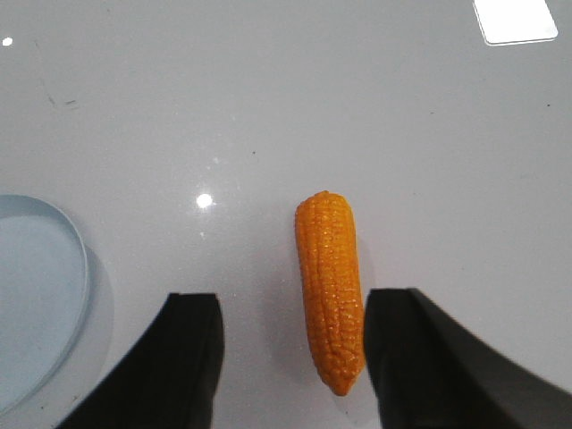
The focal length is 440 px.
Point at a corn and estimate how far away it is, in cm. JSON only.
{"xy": [331, 290], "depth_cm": 28.0}
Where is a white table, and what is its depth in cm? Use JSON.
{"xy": [268, 107], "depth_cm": 41.5}
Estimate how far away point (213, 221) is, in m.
0.36
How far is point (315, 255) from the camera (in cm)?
29.5
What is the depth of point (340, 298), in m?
0.28
